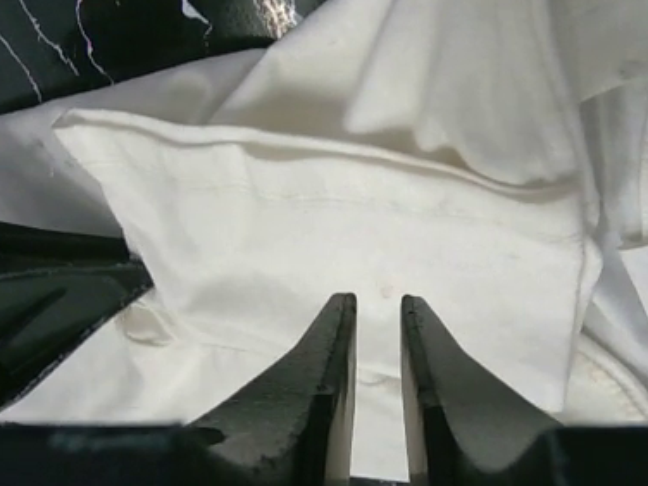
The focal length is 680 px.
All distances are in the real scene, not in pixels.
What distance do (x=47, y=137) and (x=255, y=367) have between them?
0.460 feet

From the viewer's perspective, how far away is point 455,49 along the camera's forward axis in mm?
158

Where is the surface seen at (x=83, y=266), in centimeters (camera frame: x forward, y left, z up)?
(28.6, 9.8, -0.9)

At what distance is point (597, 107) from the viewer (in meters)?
0.167

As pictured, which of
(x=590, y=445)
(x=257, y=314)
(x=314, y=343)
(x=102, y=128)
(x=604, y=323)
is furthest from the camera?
(x=257, y=314)

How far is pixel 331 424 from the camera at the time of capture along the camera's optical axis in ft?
0.278

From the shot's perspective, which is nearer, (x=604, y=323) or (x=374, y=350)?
(x=604, y=323)

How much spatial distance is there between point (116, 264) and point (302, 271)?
95 millimetres

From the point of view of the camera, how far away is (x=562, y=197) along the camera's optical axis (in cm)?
16.2

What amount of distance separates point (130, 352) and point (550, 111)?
279mm

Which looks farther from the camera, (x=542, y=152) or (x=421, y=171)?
(x=421, y=171)

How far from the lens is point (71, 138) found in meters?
0.245

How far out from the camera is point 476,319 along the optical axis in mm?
221

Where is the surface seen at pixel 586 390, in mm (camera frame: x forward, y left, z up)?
(233, -93, -52)

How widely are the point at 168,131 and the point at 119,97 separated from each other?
3.3cm

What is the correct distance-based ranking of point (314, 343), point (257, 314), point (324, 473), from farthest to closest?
point (257, 314), point (314, 343), point (324, 473)

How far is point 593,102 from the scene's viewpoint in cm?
16.6

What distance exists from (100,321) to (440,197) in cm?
18.0

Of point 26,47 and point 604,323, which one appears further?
point 26,47

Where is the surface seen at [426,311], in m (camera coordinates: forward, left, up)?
(0.132, -0.020, -0.013)

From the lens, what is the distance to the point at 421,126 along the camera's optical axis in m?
0.174

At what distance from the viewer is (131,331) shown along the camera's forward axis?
1.117 feet

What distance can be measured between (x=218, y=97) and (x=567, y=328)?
13.2 centimetres
